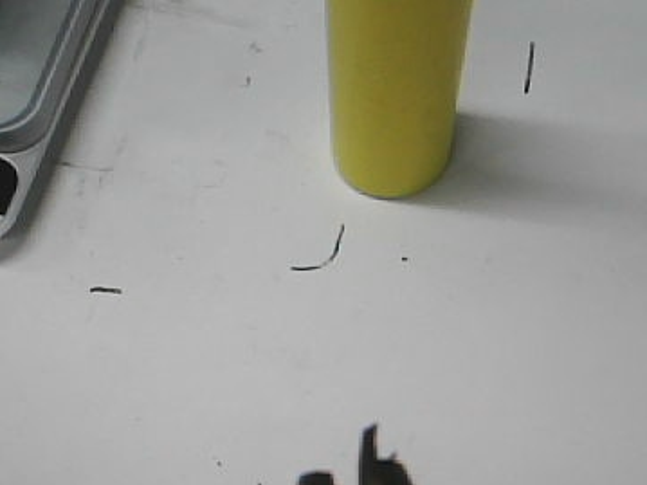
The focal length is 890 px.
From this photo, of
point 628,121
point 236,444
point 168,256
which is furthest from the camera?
point 628,121

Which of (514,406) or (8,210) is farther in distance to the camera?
(8,210)

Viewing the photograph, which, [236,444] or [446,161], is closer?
[236,444]

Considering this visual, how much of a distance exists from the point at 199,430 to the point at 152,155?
6.23 inches

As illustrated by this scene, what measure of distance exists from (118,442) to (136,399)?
0.070ft

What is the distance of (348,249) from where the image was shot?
0.442m

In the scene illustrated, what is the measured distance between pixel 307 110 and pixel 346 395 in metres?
0.170

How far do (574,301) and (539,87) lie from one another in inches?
5.35

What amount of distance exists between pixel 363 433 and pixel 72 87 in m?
0.245

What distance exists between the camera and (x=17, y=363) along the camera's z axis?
0.413m

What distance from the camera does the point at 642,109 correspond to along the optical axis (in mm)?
485

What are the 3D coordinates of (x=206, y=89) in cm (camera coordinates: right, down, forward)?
(-6.5, -8.5, 50.1)

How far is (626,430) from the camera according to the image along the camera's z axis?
1.264 ft

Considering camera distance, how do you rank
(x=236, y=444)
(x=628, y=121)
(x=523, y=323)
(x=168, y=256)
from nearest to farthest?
(x=236, y=444)
(x=523, y=323)
(x=168, y=256)
(x=628, y=121)

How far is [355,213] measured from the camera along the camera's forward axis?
0.454 meters

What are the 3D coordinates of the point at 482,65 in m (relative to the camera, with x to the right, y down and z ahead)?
(0.089, -0.099, 0.505)

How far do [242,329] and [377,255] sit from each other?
7.7 cm

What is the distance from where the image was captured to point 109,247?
0.446m

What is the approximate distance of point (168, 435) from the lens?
0.391 meters

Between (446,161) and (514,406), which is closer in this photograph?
(514,406)

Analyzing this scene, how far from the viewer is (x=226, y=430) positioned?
0.392 meters

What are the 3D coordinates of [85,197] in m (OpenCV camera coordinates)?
(-0.123, -0.023, 0.463)

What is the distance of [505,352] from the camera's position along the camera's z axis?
408 millimetres
